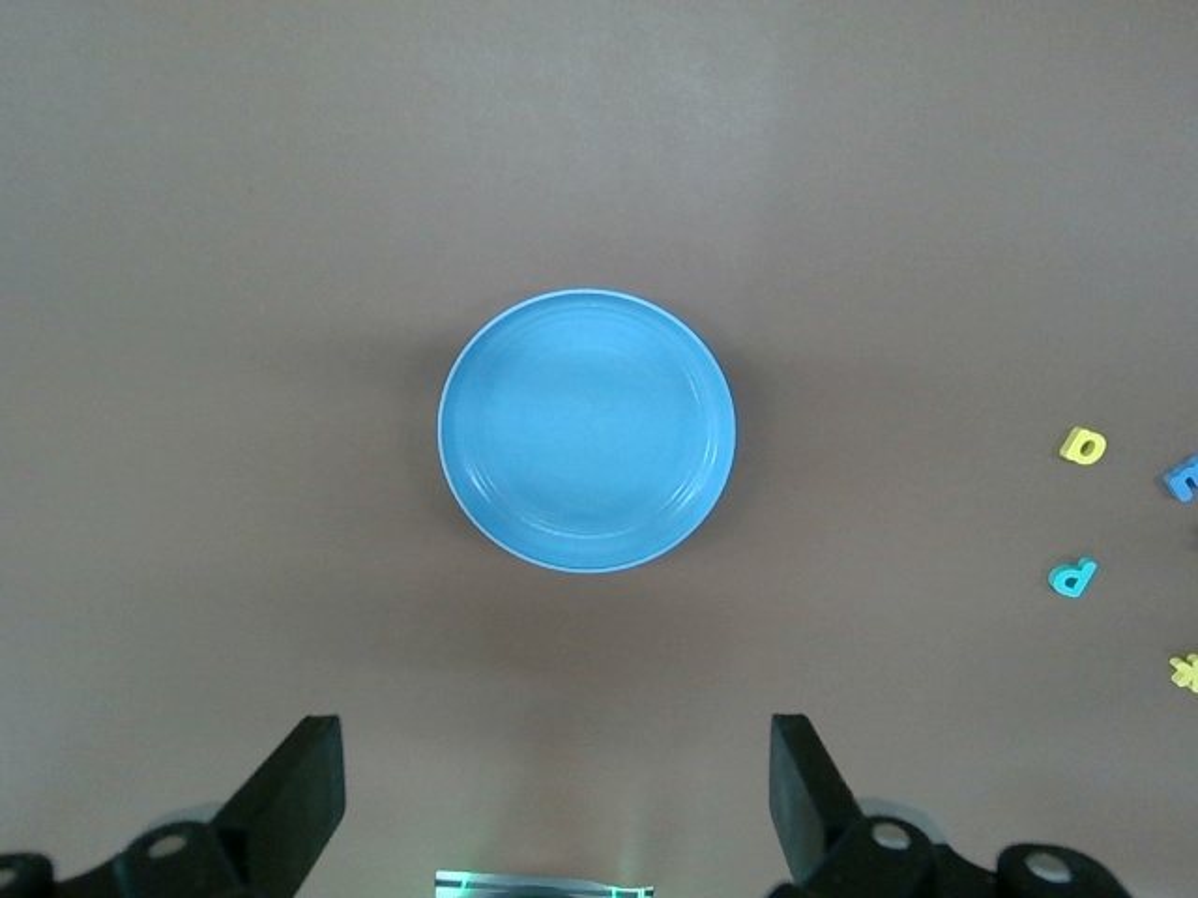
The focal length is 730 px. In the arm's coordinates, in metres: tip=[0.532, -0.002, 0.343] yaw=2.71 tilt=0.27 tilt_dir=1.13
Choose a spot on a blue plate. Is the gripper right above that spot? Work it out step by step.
Blue plate: at (588, 421)
Going straight down, the gripper lands at: (588, 371)
Gap right in the picture ≈ -0.002 m
Gap up in the picture ≈ -0.035 m
Picture right, in the arm's axes = (cos(yaw), sin(yaw)) = (cos(2.71), sin(2.71)) = (-0.908, 0.418)
Picture up, in the arm's axes = (-sin(yaw), cos(yaw)) = (-0.418, -0.908)
Move = gap right × picture right + gap up × picture up = -0.002 × (-0.908, 0.418) + (-0.035) × (-0.418, -0.908) = (0.016, 0.031) m
Goal = tip + move = (0.532, -0.002) + (0.016, 0.031) = (0.548, 0.029) m
Distance to move = √(0.016² + 0.031²) = 0.035 m
Lined up (within 0.02 m)? 0.035 ≥ 0.02, so no
